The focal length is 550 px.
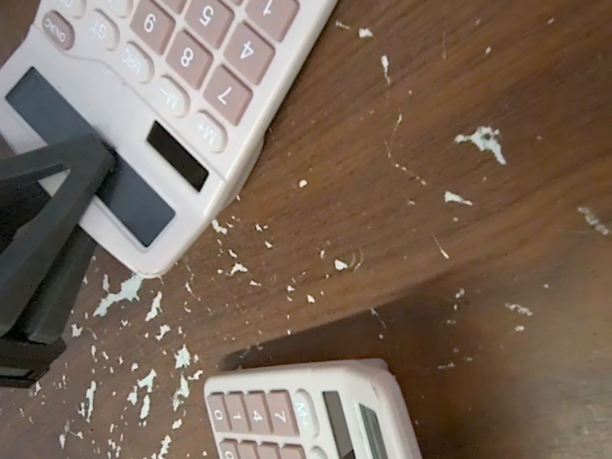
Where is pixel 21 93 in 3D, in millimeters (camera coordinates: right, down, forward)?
(-127, -56, 265)

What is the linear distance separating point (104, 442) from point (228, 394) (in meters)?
0.17

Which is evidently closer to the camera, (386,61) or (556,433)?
(556,433)

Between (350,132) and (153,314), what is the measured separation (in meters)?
0.16

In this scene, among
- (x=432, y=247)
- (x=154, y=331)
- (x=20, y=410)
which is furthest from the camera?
(x=20, y=410)

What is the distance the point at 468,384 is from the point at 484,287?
3.4 centimetres

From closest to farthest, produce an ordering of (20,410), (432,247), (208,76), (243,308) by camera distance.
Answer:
(432,247), (208,76), (243,308), (20,410)

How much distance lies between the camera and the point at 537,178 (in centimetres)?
16.4

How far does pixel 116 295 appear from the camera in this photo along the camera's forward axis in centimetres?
33.4

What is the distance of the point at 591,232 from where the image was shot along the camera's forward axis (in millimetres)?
155

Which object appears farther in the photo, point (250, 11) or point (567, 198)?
point (250, 11)

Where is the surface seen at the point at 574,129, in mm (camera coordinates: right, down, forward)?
(79, -27, 156)

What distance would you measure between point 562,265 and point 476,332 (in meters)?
0.04

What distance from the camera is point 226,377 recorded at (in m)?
0.25

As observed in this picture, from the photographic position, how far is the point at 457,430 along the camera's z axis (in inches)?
7.60

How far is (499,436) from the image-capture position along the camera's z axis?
0.18 metres

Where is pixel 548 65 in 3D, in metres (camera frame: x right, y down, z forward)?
(0.071, -0.044, 0.159)

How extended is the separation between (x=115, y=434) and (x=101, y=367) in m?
0.04

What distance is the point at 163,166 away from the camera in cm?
23.4

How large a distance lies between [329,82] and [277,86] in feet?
0.07

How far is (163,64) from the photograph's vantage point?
0.23 metres

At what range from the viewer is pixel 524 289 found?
0.17 metres

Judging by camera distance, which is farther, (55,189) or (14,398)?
(14,398)
